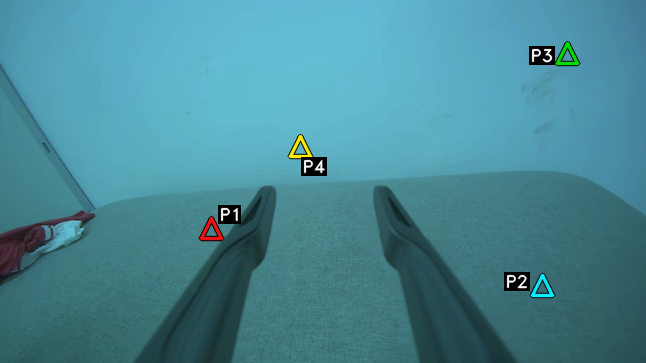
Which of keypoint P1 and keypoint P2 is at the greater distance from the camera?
keypoint P1
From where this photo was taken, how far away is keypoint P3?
45.9 cm
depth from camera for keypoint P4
64.9 cm
